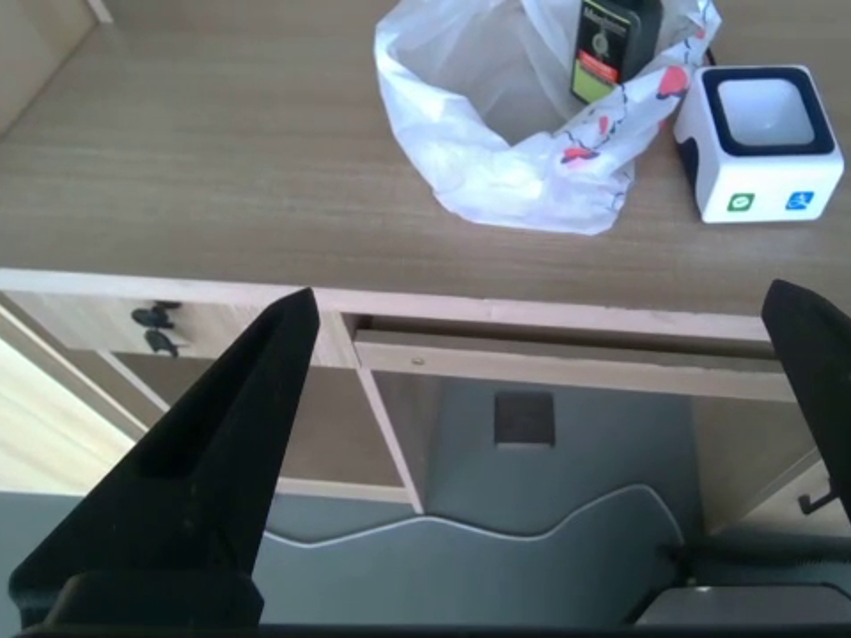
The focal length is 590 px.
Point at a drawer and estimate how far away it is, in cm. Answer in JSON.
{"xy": [87, 321], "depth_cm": 50.0}
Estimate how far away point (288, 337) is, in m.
0.11
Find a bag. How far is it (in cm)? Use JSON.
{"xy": [522, 156], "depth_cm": 37.6}
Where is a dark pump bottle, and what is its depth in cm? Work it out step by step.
Pixel: (619, 59)
Edge pixels: (577, 45), (653, 55)
Span in the image = sqrt((653 - 577)^2 + (55 - 45)^2) = 77 px
Real span ≈ 6.3 cm
Distance from the camera = focal length * real span / span in the image = 590 * 6.3 / 77 = 48.3 cm
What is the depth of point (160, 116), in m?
0.51
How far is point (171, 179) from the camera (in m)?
0.47
